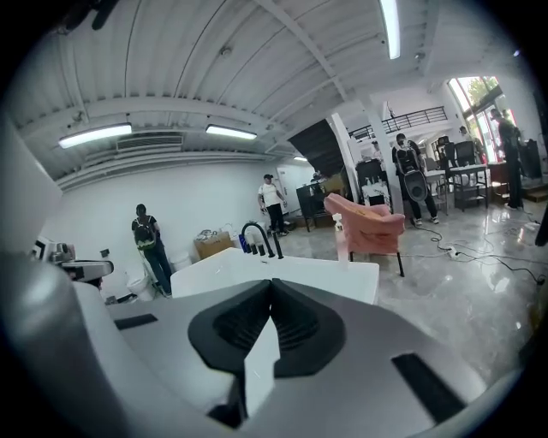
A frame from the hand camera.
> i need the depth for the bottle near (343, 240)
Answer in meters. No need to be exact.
0.5 meters
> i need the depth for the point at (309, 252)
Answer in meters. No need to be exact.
2.1 meters
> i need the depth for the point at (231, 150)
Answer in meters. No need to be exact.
3.6 meters
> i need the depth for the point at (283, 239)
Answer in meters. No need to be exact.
3.2 meters
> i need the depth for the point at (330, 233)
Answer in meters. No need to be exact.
2.6 meters
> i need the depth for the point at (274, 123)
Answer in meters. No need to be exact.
2.8 meters
